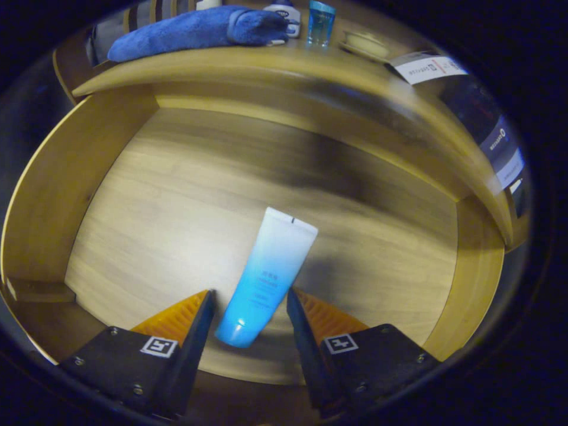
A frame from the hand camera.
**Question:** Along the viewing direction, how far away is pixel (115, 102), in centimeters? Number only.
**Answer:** 11.2

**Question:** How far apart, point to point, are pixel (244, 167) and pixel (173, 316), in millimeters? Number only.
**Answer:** 159

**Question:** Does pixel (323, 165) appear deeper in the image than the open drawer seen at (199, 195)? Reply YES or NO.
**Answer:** YES

